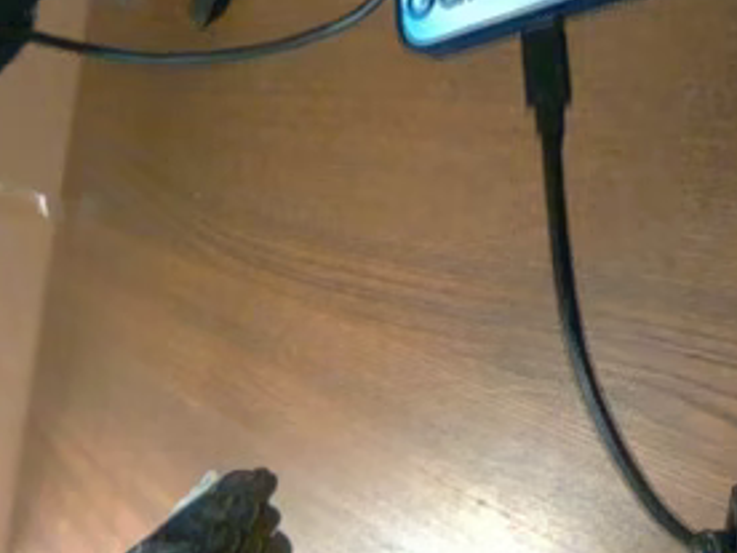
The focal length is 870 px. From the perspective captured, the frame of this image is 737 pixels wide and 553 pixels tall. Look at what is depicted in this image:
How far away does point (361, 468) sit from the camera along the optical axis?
1.559ft

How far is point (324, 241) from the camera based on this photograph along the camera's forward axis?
20.54 inches

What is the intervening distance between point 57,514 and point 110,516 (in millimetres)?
123

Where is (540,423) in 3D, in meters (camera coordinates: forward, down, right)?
(0.372, 0.063, 0.075)

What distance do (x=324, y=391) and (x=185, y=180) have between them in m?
0.254

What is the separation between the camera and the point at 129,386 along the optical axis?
73.8 centimetres

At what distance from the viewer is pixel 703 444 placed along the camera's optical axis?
306 millimetres

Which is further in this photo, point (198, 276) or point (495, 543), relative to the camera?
point (198, 276)

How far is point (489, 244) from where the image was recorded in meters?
0.404

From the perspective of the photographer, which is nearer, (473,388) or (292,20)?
(473,388)

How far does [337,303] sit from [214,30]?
0.278 metres

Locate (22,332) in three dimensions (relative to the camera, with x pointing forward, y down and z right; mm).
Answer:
(919, 52, -334)

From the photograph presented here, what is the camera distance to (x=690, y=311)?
31.3 centimetres

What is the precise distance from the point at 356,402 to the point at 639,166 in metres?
0.217

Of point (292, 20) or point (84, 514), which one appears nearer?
point (292, 20)

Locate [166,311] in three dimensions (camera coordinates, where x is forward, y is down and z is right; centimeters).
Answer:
(69.4, 2.5, -14.9)

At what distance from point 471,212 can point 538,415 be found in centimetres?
10.3

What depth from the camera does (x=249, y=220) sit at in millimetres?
598

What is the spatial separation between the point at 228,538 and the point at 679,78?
290 mm

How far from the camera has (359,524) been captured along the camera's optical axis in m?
0.474

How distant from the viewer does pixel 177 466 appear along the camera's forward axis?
65.7 centimetres

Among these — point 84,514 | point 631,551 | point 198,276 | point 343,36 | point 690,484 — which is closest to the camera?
point 690,484

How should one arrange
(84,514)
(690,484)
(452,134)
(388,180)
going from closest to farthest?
(690,484), (452,134), (388,180), (84,514)
